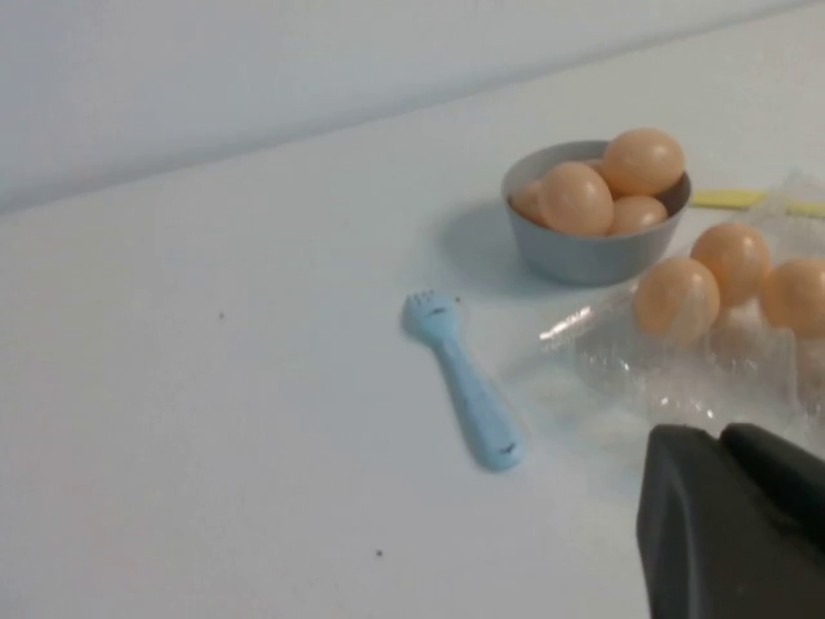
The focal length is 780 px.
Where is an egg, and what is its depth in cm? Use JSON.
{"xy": [676, 298], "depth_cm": 40.9}
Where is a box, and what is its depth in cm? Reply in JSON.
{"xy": [619, 369], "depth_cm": 44.2}
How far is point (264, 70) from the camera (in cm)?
68.7
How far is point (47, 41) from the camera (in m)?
0.609
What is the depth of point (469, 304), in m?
0.511
